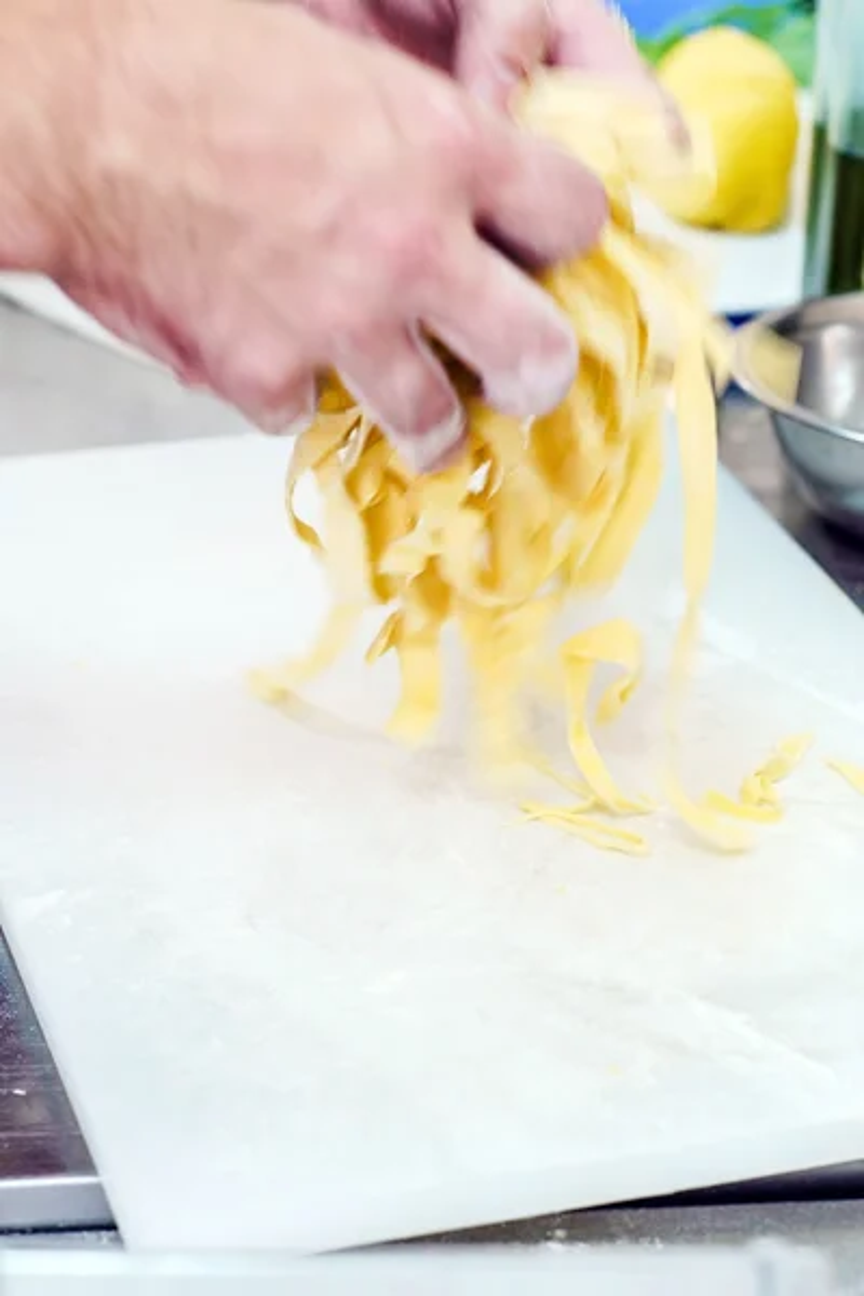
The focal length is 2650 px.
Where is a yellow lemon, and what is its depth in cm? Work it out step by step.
Position in the image: (735, 130)
Opposite edges: (726, 29), (741, 232)
Apparent span = sqrt((741 - 726)^2 + (232 - 29)^2) = 204 px
Physical span ≈ 8.5 cm
Depth = focal length * physical span / apparent span = 2650 * 8.5 / 204 = 110.4 cm
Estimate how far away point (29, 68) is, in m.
0.620
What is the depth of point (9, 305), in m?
1.180
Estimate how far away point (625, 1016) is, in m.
0.649
